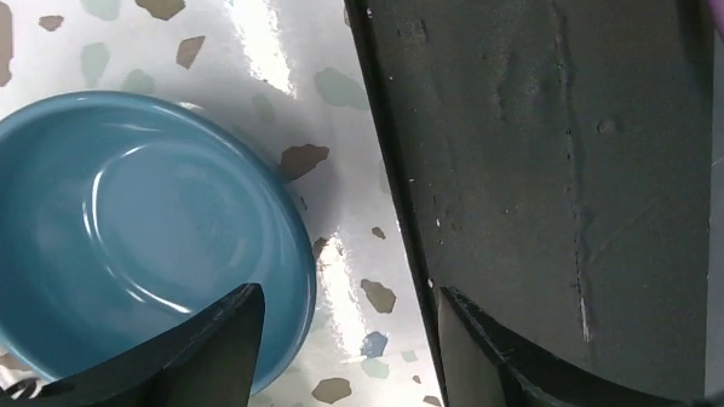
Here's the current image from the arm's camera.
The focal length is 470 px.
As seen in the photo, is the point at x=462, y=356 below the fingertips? yes
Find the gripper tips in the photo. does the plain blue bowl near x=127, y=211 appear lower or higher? higher
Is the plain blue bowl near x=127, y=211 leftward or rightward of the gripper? left
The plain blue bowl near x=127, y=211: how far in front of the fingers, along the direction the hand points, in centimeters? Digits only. 4.1
